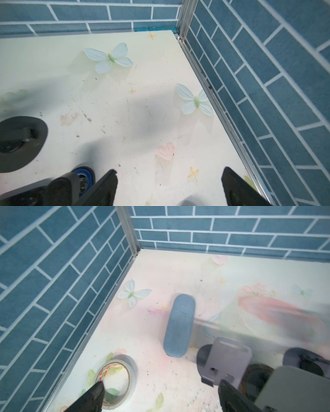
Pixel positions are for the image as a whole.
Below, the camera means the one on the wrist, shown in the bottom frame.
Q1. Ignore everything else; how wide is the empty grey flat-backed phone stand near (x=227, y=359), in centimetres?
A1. Something like 10.3 cm.

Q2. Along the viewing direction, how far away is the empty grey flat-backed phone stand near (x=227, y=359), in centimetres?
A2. Estimated at 19.1 cm.

